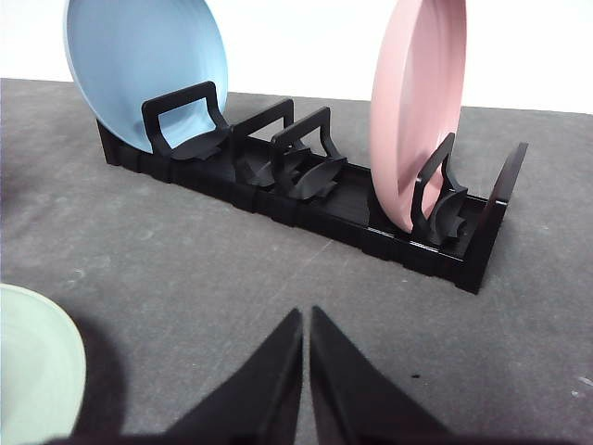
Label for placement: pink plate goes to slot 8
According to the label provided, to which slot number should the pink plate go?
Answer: Slot 8
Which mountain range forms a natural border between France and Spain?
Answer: The Pyrenees
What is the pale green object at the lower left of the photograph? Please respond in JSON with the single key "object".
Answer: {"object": "plate"}
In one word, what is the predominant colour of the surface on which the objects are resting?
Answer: Grey
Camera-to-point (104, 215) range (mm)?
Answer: roughly 381mm
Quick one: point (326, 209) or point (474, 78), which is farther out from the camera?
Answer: point (474, 78)
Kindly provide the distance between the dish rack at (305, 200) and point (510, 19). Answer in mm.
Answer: roughly 464mm
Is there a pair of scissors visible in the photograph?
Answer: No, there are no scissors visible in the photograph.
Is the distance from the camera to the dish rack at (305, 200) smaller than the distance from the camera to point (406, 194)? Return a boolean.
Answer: false
